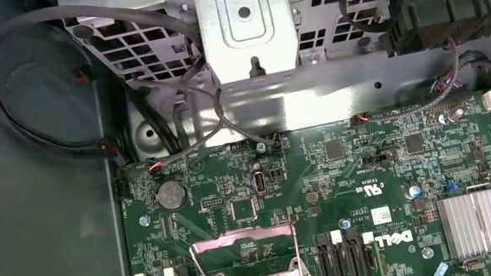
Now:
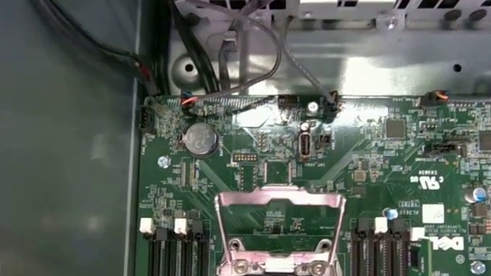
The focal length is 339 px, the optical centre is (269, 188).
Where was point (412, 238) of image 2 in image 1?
[365, 242]
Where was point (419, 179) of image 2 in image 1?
[363, 188]
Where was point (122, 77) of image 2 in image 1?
[93, 161]
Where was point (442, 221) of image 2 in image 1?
[389, 220]
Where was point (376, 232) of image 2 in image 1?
[334, 243]
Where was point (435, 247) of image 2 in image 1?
[389, 243]
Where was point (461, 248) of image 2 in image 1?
[411, 239]
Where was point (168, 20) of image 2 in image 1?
[123, 95]
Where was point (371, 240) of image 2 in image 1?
[333, 250]
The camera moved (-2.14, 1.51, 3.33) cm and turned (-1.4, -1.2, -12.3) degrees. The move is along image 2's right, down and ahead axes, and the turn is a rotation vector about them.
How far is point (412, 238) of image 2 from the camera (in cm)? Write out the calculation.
Match in image 1: (365, 242)
Lens distortion: small
Without the rotation = (365, 242) rotated by (1.4, 1.2, 12.3) degrees = (359, 254)
Shift in x = 359 - 412 = -53 px
Pixels from centre = 359 - 269 = 90 px
Depth = (focal length * move right - pixels from centre * move ahead) / shift = (339 * (-2.14) - 90 * 3.33) / (-53) = (-725.46 - 299.7) / (-53) = -1025.16 / (-53) = 19.3 cm
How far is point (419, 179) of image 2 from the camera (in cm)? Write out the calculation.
Match in image 1: (363, 188)
Lens distortion: small
Without the rotation = (363, 188) rotated by (1.4, 1.2, 12.3) degrees = (369, 201)
Shift in x = 369 - 419 = -50 px
Pixels from centre = 369 - 269 = 100 px
Depth = (focal length * move right - pixels from centre * move ahead) / shift = (339 * (-2.14) - 100 * 3.33) / (-50) = (-725.46 - 333) / (-50) = -1058.46 / (-50) = 21.2 cm
